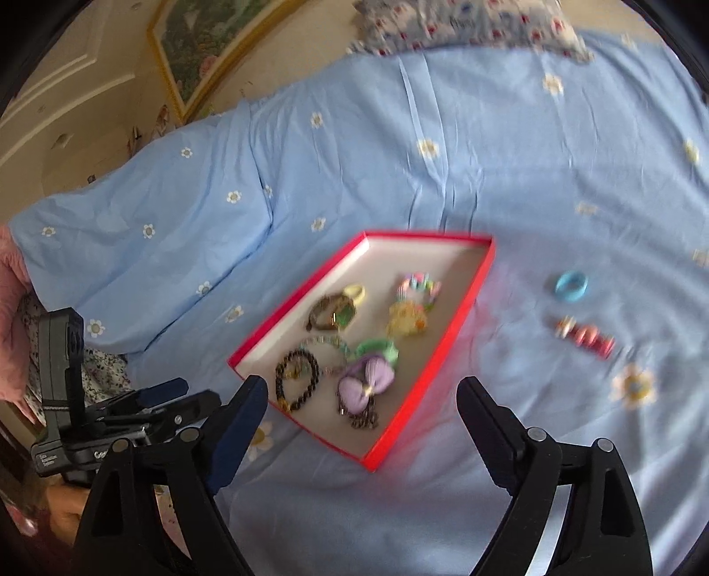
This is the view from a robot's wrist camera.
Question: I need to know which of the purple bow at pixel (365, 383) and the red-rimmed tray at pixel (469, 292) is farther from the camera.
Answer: red-rimmed tray

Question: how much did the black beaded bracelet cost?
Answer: i can't tell its price from the photo.

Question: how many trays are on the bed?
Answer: there is one tray on the bed.

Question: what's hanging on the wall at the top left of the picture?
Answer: a picture in a gold frame

